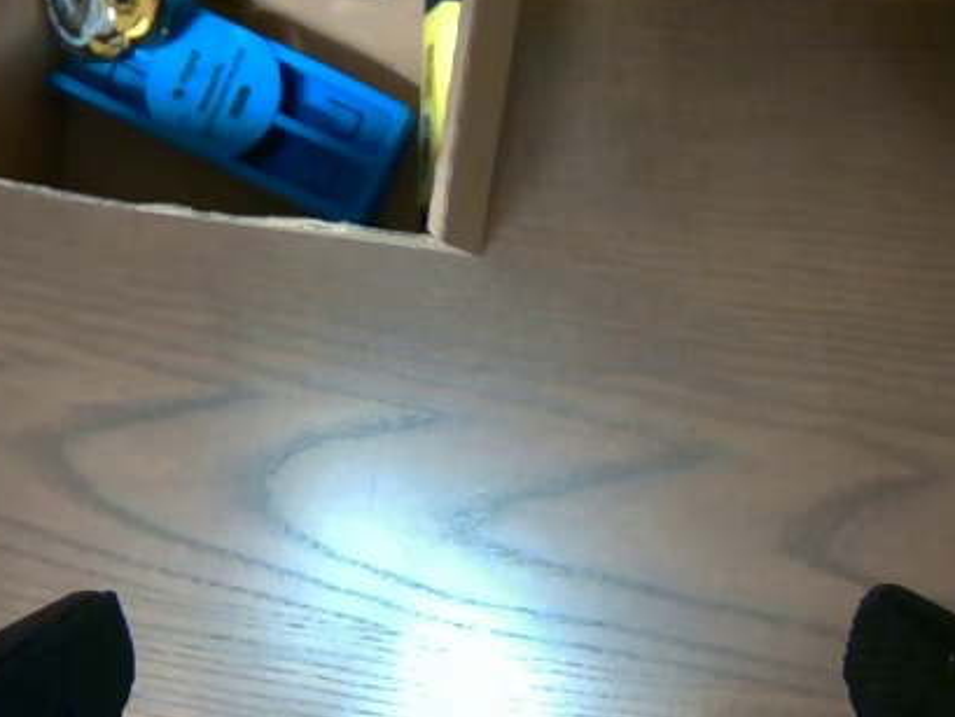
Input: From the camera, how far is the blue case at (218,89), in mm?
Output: approximately 286mm
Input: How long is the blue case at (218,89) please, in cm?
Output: approximately 10.8cm
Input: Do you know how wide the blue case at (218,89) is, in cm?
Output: approximately 4.9cm
